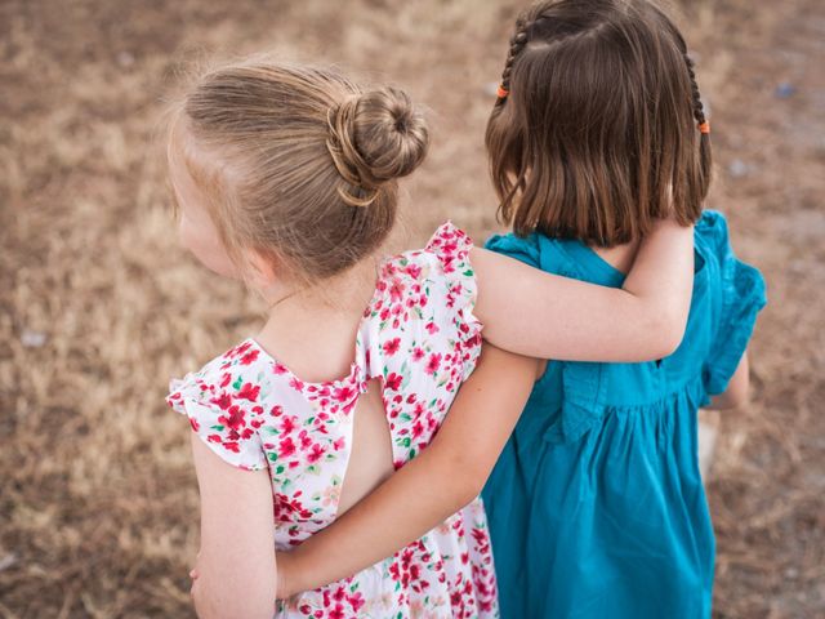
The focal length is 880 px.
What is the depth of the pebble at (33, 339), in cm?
331.8
